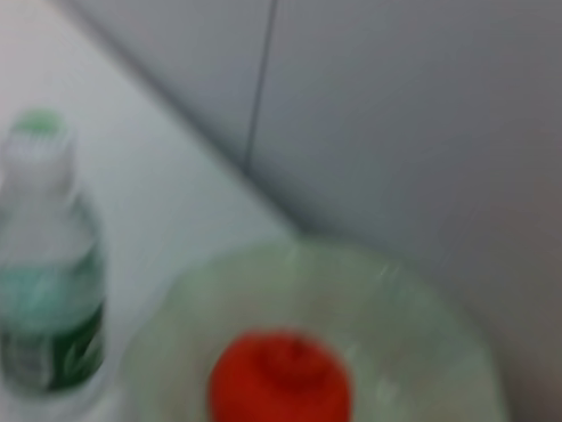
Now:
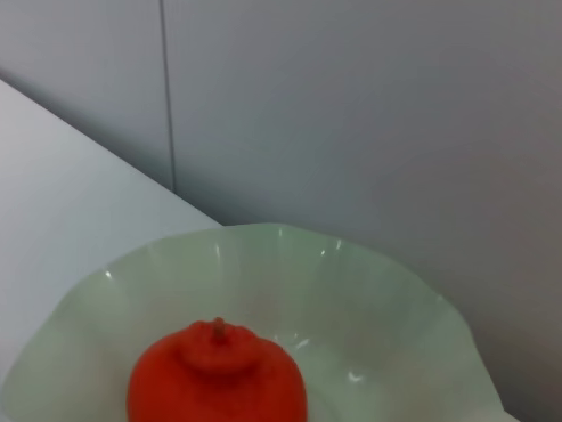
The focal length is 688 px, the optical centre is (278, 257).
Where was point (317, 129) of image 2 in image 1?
[389, 173]
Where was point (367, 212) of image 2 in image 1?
[418, 250]
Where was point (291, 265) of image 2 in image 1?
[349, 287]
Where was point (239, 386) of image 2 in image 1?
[306, 390]
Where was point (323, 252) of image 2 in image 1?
[378, 282]
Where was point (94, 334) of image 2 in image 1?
[187, 323]
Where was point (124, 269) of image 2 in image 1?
[216, 272]
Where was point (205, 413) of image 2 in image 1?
[276, 407]
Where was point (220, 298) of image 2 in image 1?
[286, 305]
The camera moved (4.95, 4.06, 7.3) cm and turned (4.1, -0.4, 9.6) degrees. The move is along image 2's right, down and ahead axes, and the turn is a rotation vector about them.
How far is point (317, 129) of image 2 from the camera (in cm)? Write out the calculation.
In image 1: (389, 173)
Lens distortion: small
Without the rotation = (389, 173) rotated by (-4.1, 0.4, -9.6) degrees = (382, 205)
Parallax in y = 205 − 129 = 76 px
Pixels from centre = 205 − 257 = -52 px
Depth = (focal length × move down − pixels from centre × move ahead) / parallax = (688 × 4.06 − (-52) × 7.3) / 76 = (2793.28 − (-379.6)) / 76 = 3172.88 / 76 = 41.7 cm
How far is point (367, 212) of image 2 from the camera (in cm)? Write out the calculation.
In image 1: (418, 250)
Lens distortion: small
Without the rotation = (418, 250) rotated by (-4.1, 0.4, -9.6) degrees = (424, 275)
Parallax in y = 275 − 212 = 63 px
Pixels from centre = 275 − 257 = 18 px
Depth = (focal length × move down − pixels from centre × move ahead) / parallax = (688 × 4.06 − 18 × 7.3) / 63 = (2793.28 − 131.4) / 63 = 2661.88 / 63 = 42.3 cm
